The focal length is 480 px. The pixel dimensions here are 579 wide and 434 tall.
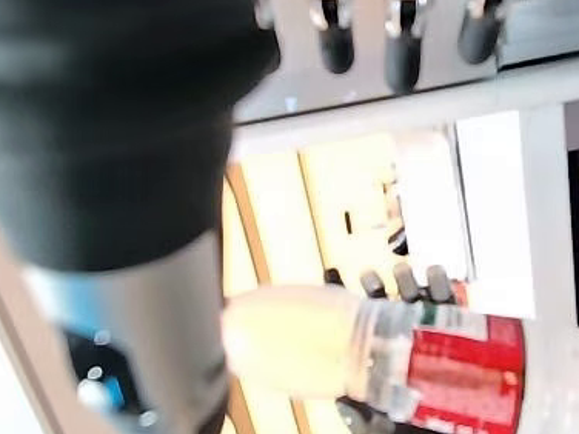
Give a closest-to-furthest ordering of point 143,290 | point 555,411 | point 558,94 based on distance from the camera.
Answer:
point 143,290, point 555,411, point 558,94

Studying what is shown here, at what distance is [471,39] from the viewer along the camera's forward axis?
151mm

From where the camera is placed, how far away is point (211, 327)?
0.091 metres

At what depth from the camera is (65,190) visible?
0.064 meters

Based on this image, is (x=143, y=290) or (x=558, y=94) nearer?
(x=143, y=290)

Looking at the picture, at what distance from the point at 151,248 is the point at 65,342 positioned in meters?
0.028

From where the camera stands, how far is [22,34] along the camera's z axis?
5.0 cm

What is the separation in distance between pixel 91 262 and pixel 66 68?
0.030 meters

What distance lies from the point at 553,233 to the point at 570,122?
10.9 centimetres

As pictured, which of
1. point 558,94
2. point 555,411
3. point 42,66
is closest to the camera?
point 42,66

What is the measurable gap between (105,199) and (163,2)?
26 millimetres

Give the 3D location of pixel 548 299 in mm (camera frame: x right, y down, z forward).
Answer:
(271, 86, 490)

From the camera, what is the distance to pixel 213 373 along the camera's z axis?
0.097 m

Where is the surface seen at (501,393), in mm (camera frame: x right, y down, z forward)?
(96, 80, 217)

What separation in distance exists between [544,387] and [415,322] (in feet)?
0.206

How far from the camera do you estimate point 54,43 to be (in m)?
0.051

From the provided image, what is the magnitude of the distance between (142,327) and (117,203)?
24 millimetres

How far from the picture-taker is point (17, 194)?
6.6 centimetres

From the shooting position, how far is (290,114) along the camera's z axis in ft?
1.455

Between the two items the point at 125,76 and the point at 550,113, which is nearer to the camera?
the point at 125,76

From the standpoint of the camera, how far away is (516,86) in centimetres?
41.2

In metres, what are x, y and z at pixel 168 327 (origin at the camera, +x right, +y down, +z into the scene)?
(-0.019, 0.018, 0.083)

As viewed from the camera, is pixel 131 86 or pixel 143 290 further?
pixel 143 290
